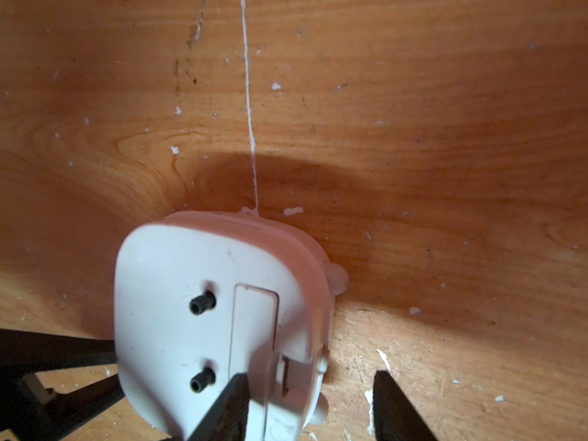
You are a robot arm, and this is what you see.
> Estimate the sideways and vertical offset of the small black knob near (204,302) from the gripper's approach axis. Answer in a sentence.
It's 4.0 cm left and 2.3 cm up.
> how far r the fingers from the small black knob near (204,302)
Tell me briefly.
approx 4.9 cm
